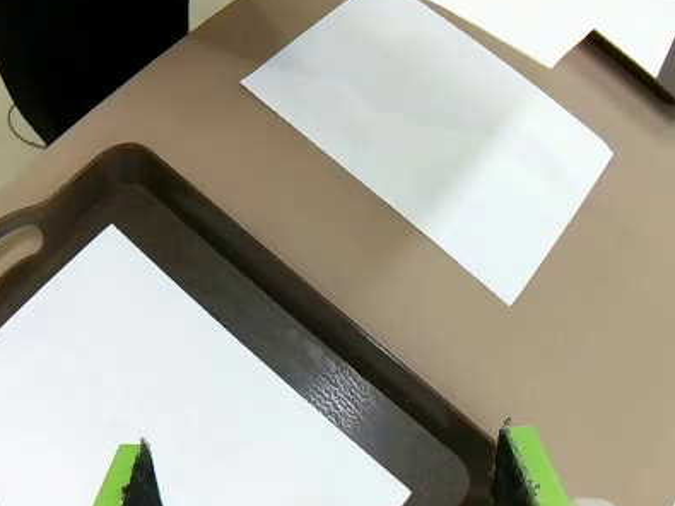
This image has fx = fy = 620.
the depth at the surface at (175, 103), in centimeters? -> I'd estimate 50.4 centimeters.
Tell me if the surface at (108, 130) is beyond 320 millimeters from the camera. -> Yes
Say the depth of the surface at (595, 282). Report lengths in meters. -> Depth: 0.512 meters.
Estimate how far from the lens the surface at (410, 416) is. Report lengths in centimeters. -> About 43.6 centimeters.
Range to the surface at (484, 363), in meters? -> Close to 0.468 meters.
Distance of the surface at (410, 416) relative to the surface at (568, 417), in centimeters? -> About 13.6 centimeters, straight-line.
